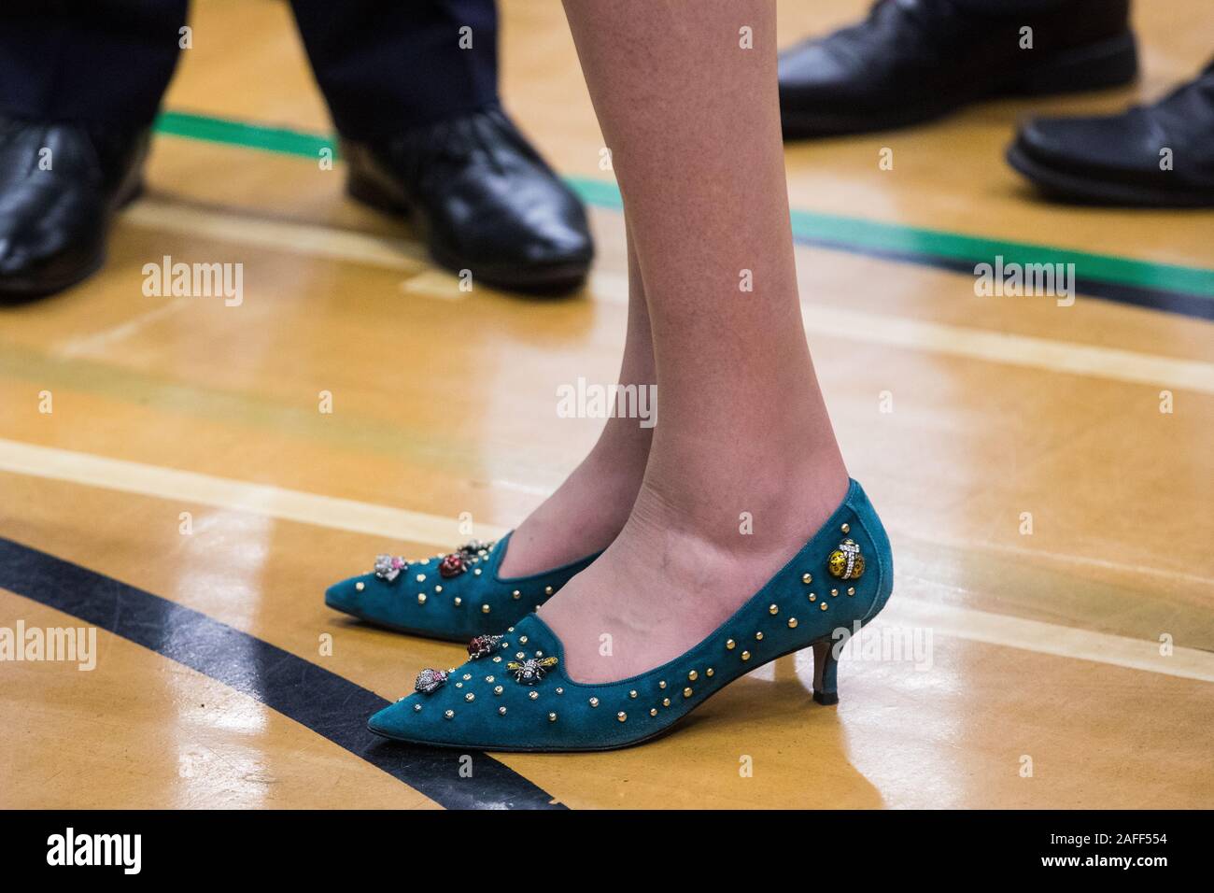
Q: Okay, and how long is the teal suede pump at 667,693, in centimeters? Number only.
A: 23
Q: the black leather dress shoe at 478,201 how wide
In centimeters, please. Number only.
A: 10
Q: What's the depth of the teal suede pump at 667,693 in this frame, in centimeters? Number only.
A: 97
